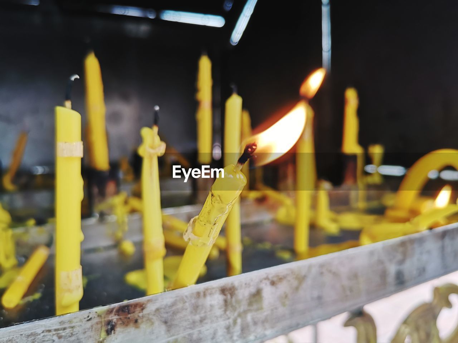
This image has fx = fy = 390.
- I want to know how far the candle flame at pixel (278, 136) is from the camera. [centimetres] Round it. Return JSON.
- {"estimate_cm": 16}
- I want to know how far the bent candle at pixel (152, 208) is from the camera. [centimetres] Round it. Return JSON.
- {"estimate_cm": 19}
- I want to know how far the point at (312, 280) is from the camera. [centimetres] Round it. Return JSON.
- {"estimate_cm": 19}
- I want to know how far the point at (436, 271) is from the camera. [centimetres] Round it. Return JSON.
- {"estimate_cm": 24}
- I want to know how far the blurred candle in background at pixel (306, 163) is from the camera. [centimetres] Round it. Return JSON.
- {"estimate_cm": 28}
- I want to know how far the point at (153, 185) is from the camera. [centimetres] Round it. Return JSON.
- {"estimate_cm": 19}
- Given 25 cm, is the point at (214, 219) nearer the camera than that? Return JSON.
- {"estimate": true}
